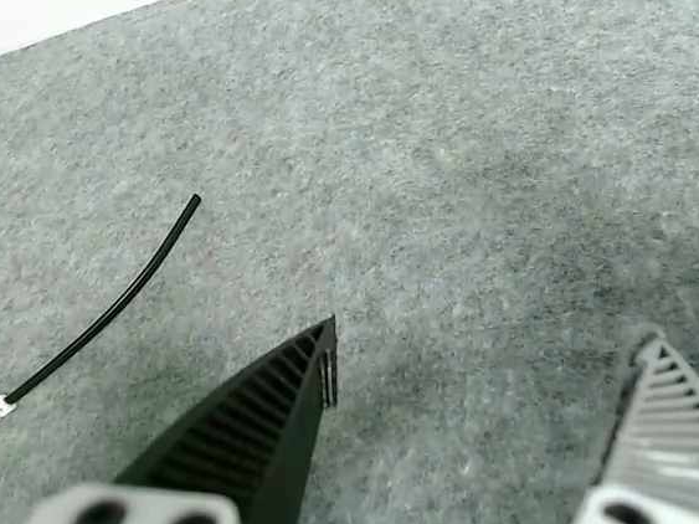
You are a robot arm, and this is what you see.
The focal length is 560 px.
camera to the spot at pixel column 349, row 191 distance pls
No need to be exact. The spot at pixel column 349, row 191 sits about 26 cm away.
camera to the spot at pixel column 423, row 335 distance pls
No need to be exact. The spot at pixel column 423, row 335 sits about 22 cm away.
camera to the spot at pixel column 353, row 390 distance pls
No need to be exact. The spot at pixel column 353, row 390 sits about 22 cm away.
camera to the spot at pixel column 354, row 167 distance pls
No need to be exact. The spot at pixel column 354, row 167 sits about 27 cm away.
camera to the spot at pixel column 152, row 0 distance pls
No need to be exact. The spot at pixel column 152, row 0 sits about 39 cm away.
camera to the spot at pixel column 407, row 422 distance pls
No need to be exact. The spot at pixel column 407, row 422 sits about 20 cm away.
